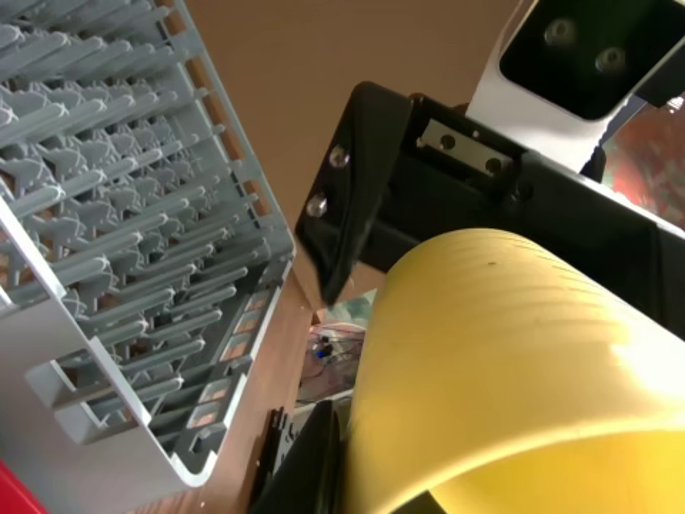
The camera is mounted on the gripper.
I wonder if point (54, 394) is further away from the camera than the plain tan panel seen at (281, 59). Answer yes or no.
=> No.
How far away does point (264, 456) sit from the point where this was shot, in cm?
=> 61.3 centimetres.
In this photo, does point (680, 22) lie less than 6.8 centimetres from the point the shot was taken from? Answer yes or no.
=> No.
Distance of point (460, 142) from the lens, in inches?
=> 6.8 inches.
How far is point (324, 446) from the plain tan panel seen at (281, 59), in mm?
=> 861 millimetres.
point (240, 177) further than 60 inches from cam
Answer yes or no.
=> No.
